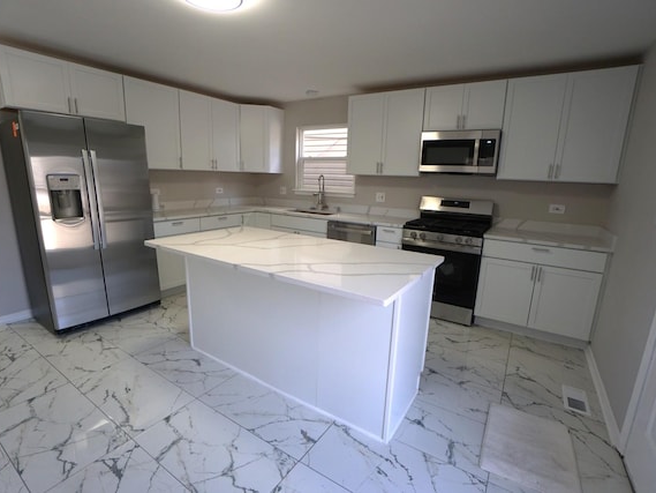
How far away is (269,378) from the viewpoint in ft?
7.09

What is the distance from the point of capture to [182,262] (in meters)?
3.74

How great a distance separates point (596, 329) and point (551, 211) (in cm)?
115

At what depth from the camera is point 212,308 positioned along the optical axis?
2379 millimetres

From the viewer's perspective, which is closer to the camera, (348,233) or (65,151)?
(65,151)

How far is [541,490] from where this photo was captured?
4.91ft

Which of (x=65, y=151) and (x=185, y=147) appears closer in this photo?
(x=65, y=151)

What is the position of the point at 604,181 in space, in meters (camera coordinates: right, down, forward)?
(2.28, -0.53, 2.68)

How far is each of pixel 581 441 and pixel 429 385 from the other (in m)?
0.84

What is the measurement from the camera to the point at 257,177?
5.13m

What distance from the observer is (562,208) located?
308 cm

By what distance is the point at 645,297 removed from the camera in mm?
1735

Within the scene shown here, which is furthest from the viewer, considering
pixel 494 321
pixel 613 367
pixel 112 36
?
pixel 494 321

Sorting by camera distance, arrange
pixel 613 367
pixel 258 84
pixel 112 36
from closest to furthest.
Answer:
1. pixel 613 367
2. pixel 112 36
3. pixel 258 84

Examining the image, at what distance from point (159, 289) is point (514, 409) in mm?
3242

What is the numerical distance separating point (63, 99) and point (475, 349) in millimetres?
4033

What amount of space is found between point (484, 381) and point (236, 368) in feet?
5.73

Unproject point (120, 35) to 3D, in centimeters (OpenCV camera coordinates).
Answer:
(-156, -158, 250)

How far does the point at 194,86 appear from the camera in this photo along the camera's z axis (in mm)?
3875

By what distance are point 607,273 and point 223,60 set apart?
12.0 ft

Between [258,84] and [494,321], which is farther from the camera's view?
[258,84]

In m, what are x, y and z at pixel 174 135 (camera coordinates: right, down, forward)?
(-1.70, -1.23, 3.67)

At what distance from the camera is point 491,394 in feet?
7.08
